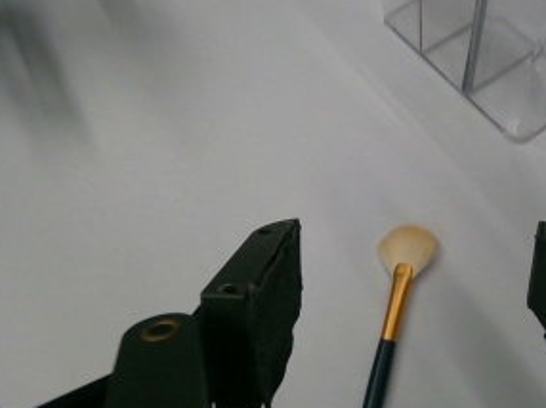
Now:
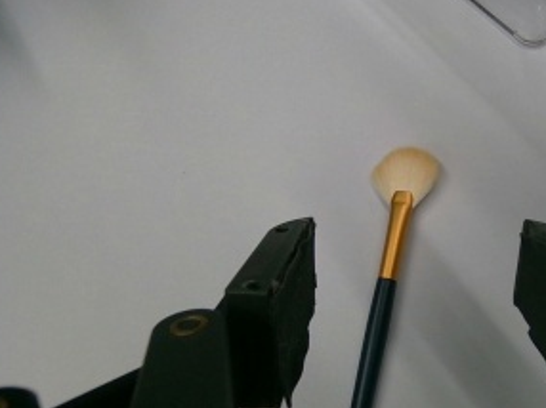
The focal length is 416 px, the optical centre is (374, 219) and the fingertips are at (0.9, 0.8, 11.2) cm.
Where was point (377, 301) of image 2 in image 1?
[378, 360]
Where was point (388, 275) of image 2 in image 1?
[389, 337]
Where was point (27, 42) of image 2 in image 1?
[82, 105]
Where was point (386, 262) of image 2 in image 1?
[387, 325]
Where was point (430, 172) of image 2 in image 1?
[428, 247]
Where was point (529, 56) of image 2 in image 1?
[516, 150]
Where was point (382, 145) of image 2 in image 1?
[388, 222]
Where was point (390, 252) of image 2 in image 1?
[391, 317]
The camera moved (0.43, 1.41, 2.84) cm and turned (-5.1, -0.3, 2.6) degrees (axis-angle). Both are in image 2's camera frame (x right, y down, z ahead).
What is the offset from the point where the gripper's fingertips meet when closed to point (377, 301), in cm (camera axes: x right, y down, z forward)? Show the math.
Match in image 1: (378, 360)
Lens distortion: small, but the point shifts too little to triangulate reliably
Depth ≈ 15.2 cm
Right of the camera = (x - centre x) · depth / focal length = (377 - 374) · 15.2 / 416 = 0.1 cm
Down from the camera = (y - centre y) · depth / focal length = (301 - 219) · 15.2 / 416 = 3.0 cm
From the fingertips = (right, down, depth) - fingertips = (0.1, 3.0, 15.2) - (0.9, 0.8, 11.2) = (-0.8, 2.2, 4.0) cm
Between the fingers? no
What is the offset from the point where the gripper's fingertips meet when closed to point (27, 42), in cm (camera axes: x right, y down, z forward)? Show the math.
Match in image 1: (82, 105)
Lens distortion: small
Corrected for the turn = (82, 105) rotated by (5.1, 0.3, -2.6) degrees = (71, 78)
Disparity in x = 71 - 27 = 44 px
Pixels from centre = 71 - 374 = -303 px
Depth = (focal length · move right - pixels from centre · move ahead) / disparity = (416 · 0.43 - (-303) · 2.84) / 44 = (178.88 - (-860.52)) / 44 = 1039.4 / 44 = 23.6 cm
Right of the camera ≈ -19.9 cm
Down from the camera ≈ -10.1 cm
From the fingertips = (right, down, depth) - fingertips = (-19.9, -10.1, 23.6) - (0.9, 0.8, 11.2) = (-20.8, -10.9, 12.4) cm
Between the fingers? no
